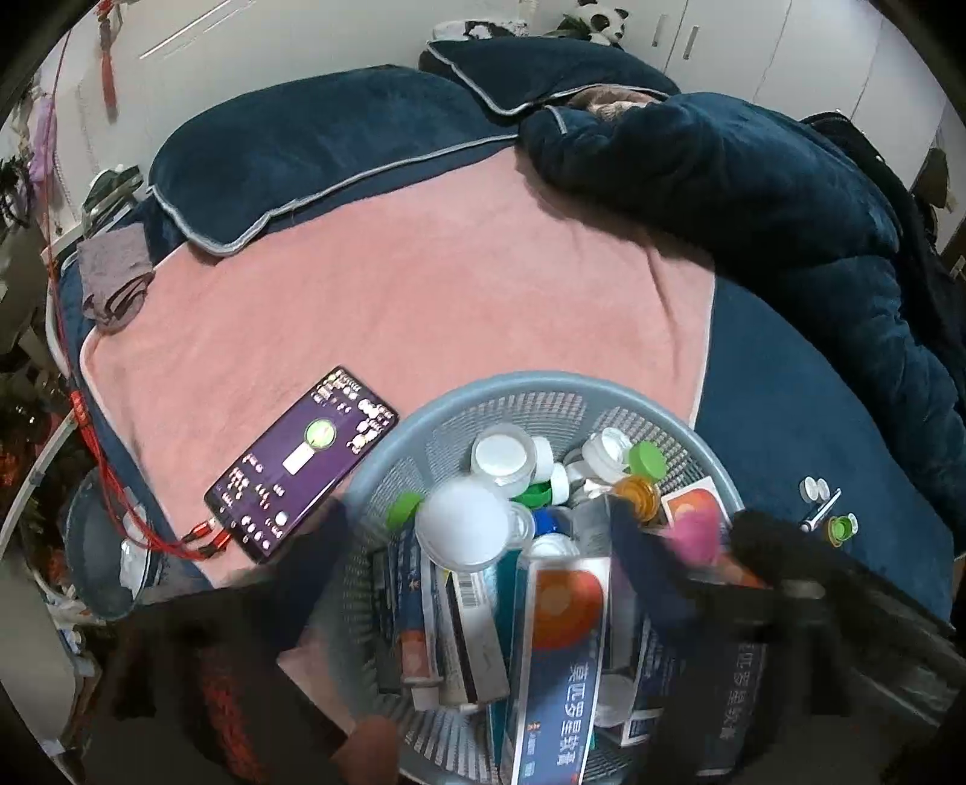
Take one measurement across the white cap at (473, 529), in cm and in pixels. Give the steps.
True size ≈ 4.5 cm
Endpoints: (421, 503), (506, 545)
Apparent size = √((506 − 421)² + (545 − 503)²) = 95 px
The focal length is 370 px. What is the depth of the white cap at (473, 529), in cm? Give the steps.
Depth = focal length × true size ÷ apparent size = 370 × 4.5 ÷ 95 = 17.5 cm
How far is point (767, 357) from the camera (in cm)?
41.7
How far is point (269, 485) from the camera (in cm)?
23.0
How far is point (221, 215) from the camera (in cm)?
30.4
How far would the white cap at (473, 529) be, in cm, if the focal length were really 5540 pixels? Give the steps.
Depth = focal length × true size ÷ apparent size = 5540 × 4.5 ÷ 95 = 262.4 cm
